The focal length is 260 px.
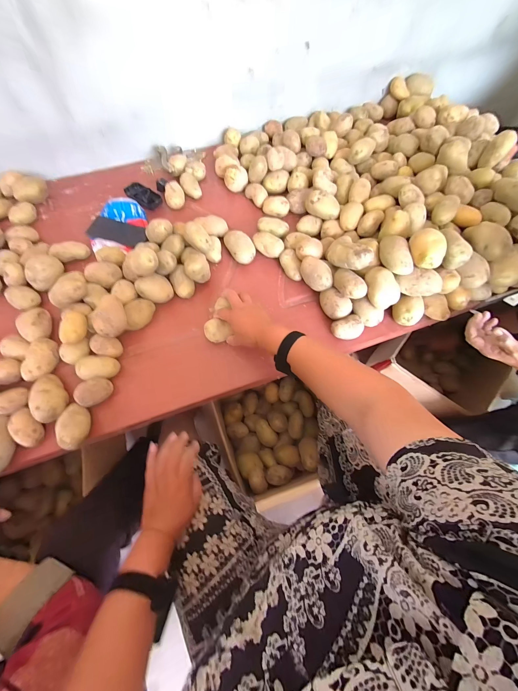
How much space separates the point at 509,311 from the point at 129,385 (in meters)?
1.02

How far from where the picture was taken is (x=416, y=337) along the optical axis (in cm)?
96.2

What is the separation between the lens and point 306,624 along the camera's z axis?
0.21 metres

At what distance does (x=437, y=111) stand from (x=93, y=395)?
1159 millimetres

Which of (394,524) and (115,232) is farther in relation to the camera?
(115,232)

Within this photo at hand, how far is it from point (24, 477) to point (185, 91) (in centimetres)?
111.4

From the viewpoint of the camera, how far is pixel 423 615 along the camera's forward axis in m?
0.16

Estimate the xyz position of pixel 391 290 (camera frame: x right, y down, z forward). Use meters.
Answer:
(0.273, -0.113, 0.537)

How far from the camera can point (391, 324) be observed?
1.980ft

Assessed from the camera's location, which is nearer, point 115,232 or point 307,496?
point 307,496

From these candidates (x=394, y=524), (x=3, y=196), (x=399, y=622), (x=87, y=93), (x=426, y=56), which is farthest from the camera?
(x=426, y=56)

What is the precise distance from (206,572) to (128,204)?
807 millimetres

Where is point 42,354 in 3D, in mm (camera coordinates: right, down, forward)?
(-429, 19, 519)

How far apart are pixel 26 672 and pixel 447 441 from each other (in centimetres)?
50.2

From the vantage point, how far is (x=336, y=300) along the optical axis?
57.1 cm

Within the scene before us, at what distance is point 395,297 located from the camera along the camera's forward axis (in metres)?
0.54

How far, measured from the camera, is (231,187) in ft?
2.40

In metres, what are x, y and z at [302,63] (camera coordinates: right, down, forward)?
(0.120, -0.778, 0.724)

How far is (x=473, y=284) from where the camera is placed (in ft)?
1.82

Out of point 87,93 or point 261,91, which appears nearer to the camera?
point 87,93

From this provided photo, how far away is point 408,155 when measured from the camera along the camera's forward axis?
2.400 feet

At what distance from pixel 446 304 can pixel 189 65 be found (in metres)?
0.85

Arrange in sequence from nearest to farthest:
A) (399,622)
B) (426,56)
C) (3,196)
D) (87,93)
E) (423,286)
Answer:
(399,622), (423,286), (87,93), (3,196), (426,56)
